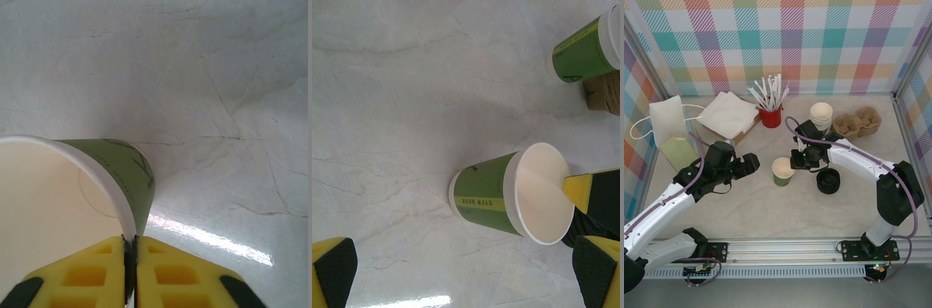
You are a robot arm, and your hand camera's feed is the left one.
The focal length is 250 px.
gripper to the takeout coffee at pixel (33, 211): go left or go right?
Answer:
left
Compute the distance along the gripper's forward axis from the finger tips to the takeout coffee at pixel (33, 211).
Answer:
0.051m
